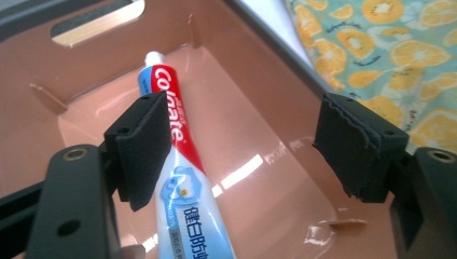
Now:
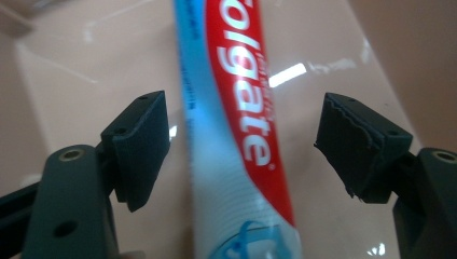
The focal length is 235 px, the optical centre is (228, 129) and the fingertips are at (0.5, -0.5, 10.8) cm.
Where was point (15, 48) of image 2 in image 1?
[57, 119]
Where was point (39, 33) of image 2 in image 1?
[70, 111]
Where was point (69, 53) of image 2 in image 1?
[86, 119]
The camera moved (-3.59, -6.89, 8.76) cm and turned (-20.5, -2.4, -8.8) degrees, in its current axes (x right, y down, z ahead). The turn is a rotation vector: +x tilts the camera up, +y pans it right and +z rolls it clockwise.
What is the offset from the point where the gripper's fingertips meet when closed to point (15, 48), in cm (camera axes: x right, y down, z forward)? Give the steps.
Match in image 1: (57, 119)
Lens distortion: small
Without the rotation = (57, 119) rotated by (20.5, 2.4, 8.8) degrees = (65, 3)
Shift in x = 65 - 15 = 50 px
Pixels from centre = 65 - 228 = -163 px
Depth = (focal length * move right - pixels from centre * move ahead) / shift = (235 * (-3.59) - (-163) * 8.76) / 50 = (-843.65 - (-1427.88)) / 50 = 584.23 / 50 = 11.7 cm
Right of the camera = (x - centre x) * depth / focal length = (15 - 228) * 11.7 / 235 = -10.6 cm
Down from the camera = (y - centre y) * depth / focal length = (48 - 129) * 11.7 / 235 = -4.0 cm
From the fingertips = (right, down, depth) - fingertips = (-10.6, -4.0, 11.7) - (0.5, -0.5, 10.8) = (-11.1, -3.5, 0.9) cm
Would the fingertips close on that exact spot? no
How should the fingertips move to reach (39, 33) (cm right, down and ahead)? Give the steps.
Match in image 1: (70, 111)
Lens distortion: small
Without the rotation = (70, 111) rotated by (20.5, 2.4, 8.8) degrees = (78, -5)
Shift in x = 78 - 39 = 39 px
Pixels from centre = 78 - 228 = -150 px
Depth = (focal length * move right - pixels from centre * move ahead) / shift = (235 * (-3.59) - (-150) * 8.76) / 39 = (-843.65 - (-1314)) / 39 = 470.35 / 39 = 12.1 cm
Right of the camera = (x - centre x) * depth / focal length = (39 - 228) * 12.1 / 235 = -9.7 cm
Down from the camera = (y - centre y) * depth / focal length = (33 - 129) * 12.1 / 235 = -4.9 cm
From the fingertips = (right, down, depth) - fingertips = (-9.7, -4.9, 12.1) - (0.5, -0.5, 10.8) = (-10.2, -4.4, 1.3) cm
Would the fingertips close on that exact spot? no
